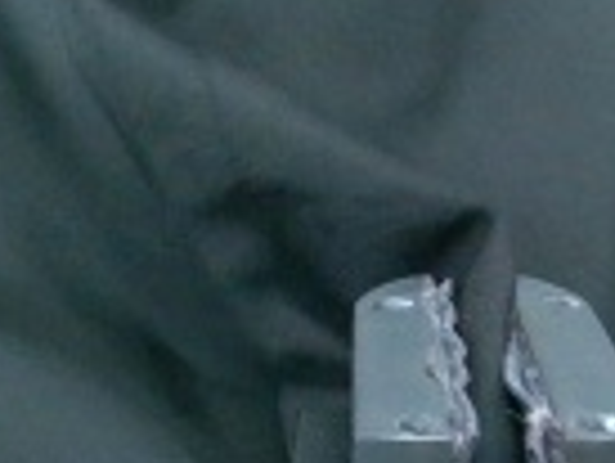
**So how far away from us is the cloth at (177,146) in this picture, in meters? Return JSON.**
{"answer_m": 0.147}

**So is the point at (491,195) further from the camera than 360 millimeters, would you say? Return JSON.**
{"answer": false}

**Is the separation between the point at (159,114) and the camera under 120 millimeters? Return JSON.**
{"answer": false}

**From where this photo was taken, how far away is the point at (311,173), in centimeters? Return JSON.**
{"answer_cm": 13.7}

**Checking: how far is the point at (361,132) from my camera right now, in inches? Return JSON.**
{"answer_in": 6.1}

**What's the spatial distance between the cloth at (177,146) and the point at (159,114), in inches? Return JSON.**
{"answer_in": 0.3}

